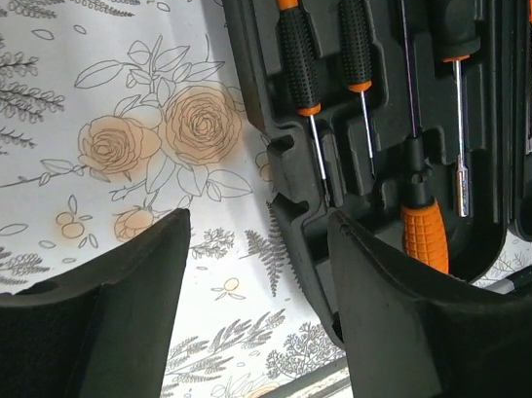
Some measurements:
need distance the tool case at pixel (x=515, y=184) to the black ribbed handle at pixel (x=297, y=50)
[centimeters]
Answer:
The real-world distance between the tool case at pixel (x=515, y=184) and the black ribbed handle at pixel (x=297, y=50) is approximately 17.9 centimeters.
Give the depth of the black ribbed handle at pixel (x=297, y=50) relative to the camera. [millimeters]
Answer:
The black ribbed handle at pixel (x=297, y=50) lies at roughly 156 millimeters from the camera.
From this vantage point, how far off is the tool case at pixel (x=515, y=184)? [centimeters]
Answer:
The camera is separated from the tool case at pixel (x=515, y=184) by 24.0 centimeters.
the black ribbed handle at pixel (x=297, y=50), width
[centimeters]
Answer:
To fit around the black ribbed handle at pixel (x=297, y=50), the fingers should spread 1.3 centimeters.
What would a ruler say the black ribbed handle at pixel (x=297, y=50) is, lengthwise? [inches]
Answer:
The maximum extent of the black ribbed handle at pixel (x=297, y=50) is roughly 1.8 inches.
